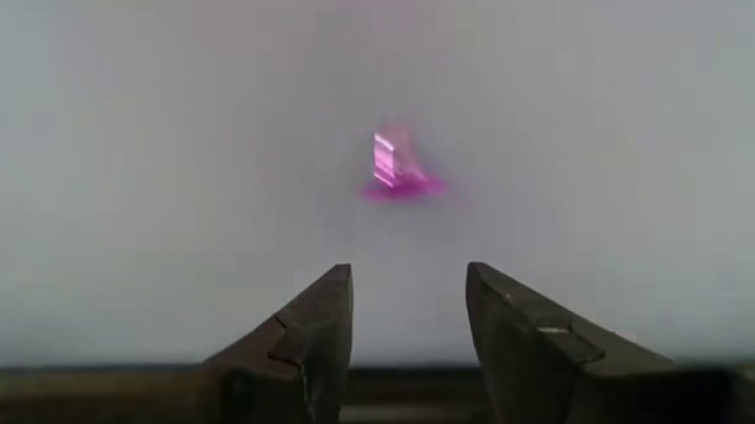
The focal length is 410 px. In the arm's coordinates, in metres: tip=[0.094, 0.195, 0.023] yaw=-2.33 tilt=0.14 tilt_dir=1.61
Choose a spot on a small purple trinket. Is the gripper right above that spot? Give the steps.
Small purple trinket: pixel (401, 183)
Where the gripper would land: (413, 234)
Error right in the image ≈ -0.004 m
Error up in the image ≈ 0.017 m
Image right, in the arm's axes = (cos(yaw), sin(yaw)) = (cos(-2.33), sin(-2.33)) = (-0.688, -0.725)
Image up, in the arm's axes = (-sin(yaw), cos(yaw)) = (0.725, -0.688)
Move = error right · image right + error up · image up = -0.004 · (-0.688, -0.725) + 0.017 · (0.725, -0.688) = (0.015, -0.009) m
New position = tip + move = (0.094, 0.195) + (0.015, -0.009) = (0.109, 0.186) m
Length of the move = √(0.015² + (-0.009)²) = 0.017 m
Lined up (within 0.02 m)? 0.017 < 0.02, so yes
